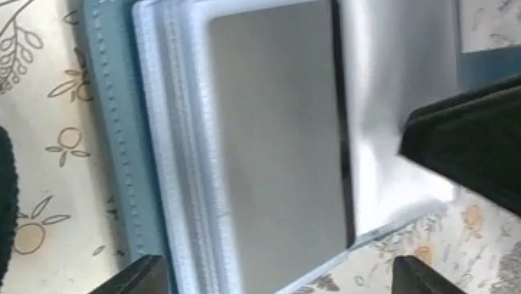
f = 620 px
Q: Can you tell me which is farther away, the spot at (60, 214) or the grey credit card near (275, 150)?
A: The grey credit card near (275, 150)
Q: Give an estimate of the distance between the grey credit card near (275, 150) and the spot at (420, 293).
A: 8.5 centimeters
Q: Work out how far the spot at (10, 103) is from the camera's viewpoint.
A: 15.2 centimeters
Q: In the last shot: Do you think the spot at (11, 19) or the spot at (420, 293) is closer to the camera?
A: The spot at (420, 293)
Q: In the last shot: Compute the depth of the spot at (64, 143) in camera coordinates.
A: 16.2 centimeters
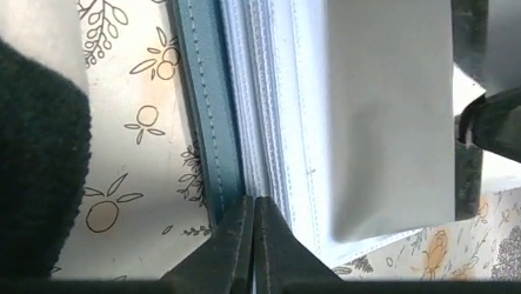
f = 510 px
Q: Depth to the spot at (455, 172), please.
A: 16.9 centimeters
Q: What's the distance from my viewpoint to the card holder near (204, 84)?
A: 13.5 centimeters
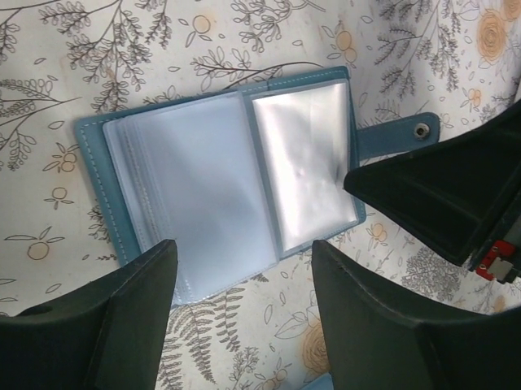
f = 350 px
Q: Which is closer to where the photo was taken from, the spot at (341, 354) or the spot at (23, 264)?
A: The spot at (341, 354)
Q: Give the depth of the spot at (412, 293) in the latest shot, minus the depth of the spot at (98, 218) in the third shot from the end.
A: -8.2 centimeters
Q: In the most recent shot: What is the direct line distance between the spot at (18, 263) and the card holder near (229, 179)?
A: 10.4 centimeters
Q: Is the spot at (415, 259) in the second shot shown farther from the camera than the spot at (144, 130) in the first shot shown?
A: Yes
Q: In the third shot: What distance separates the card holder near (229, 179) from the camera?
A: 18.2 centimeters
